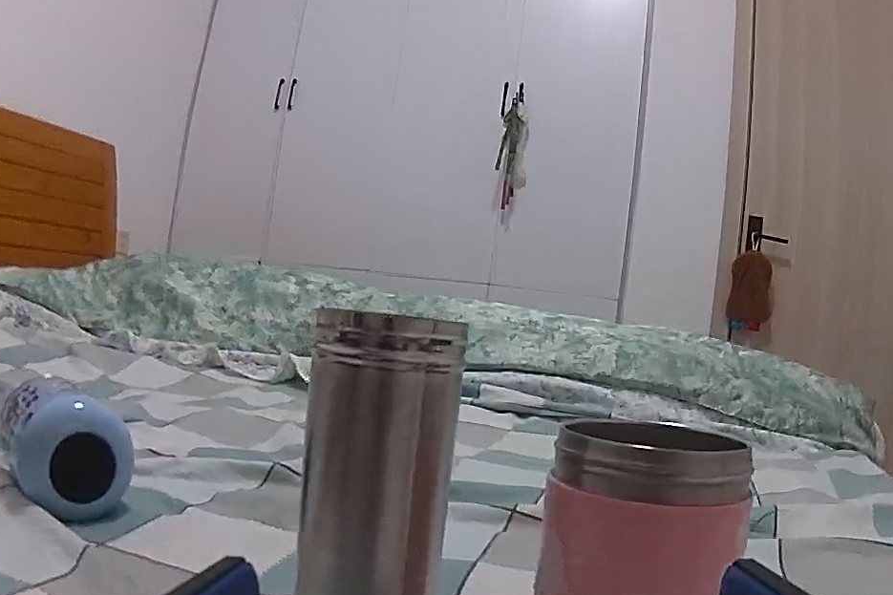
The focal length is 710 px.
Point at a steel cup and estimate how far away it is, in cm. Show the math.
Location: (381, 491)
Edges: (303, 481), (447, 496)
Span in pixels = sqrt((447 - 303)^2 + (496 - 481)^2) = 145 px
Physical span: about 5.9 cm
Distance = focal length * physical span / span in pixels = 710 * 5.9 / 145 = 28.9 cm
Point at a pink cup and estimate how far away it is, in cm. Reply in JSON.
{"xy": [639, 577], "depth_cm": 24.0}
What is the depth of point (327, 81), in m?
2.413
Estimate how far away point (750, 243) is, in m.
2.219
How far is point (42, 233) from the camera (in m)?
1.781
